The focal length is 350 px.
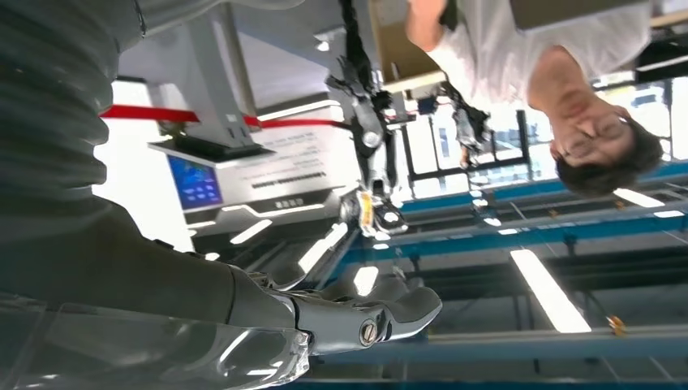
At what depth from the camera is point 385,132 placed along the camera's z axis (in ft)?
6.711

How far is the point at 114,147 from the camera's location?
3222mm

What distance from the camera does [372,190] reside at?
2.050 metres

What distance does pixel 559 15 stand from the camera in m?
0.271
